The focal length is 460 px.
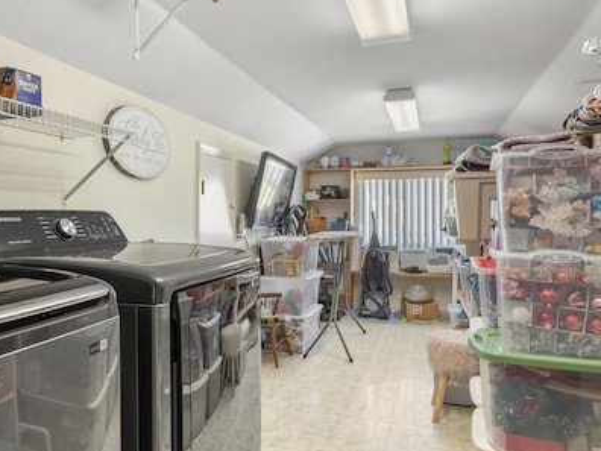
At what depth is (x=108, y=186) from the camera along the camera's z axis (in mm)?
2316

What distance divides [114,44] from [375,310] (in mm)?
4614

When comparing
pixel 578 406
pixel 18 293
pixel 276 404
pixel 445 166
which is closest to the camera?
pixel 18 293

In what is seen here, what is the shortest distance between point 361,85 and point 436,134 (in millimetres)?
2672

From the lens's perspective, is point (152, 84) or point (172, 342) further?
point (152, 84)

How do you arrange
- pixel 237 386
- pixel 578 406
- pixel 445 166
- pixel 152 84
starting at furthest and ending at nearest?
pixel 445 166 → pixel 152 84 → pixel 578 406 → pixel 237 386

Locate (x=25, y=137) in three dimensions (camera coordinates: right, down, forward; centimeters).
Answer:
(-113, -36, 179)

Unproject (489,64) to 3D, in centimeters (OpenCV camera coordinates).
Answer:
(126, -109, 321)

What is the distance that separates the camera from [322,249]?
5.59m

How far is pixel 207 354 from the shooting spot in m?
1.28

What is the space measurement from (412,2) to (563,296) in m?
1.48

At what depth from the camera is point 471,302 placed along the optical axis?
3179mm

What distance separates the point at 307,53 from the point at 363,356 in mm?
2692

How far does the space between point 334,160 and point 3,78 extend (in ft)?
17.0

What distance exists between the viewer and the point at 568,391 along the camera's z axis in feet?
5.88

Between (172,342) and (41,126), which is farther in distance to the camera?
(41,126)

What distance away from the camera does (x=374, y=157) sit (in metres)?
6.53

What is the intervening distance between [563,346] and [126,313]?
1.57 meters

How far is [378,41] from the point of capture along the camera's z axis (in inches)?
92.6

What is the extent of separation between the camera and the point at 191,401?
1205 mm

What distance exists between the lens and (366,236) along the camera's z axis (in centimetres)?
652

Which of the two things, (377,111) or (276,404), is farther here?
(377,111)

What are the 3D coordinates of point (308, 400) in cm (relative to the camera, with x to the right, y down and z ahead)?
(5, 119, 314)
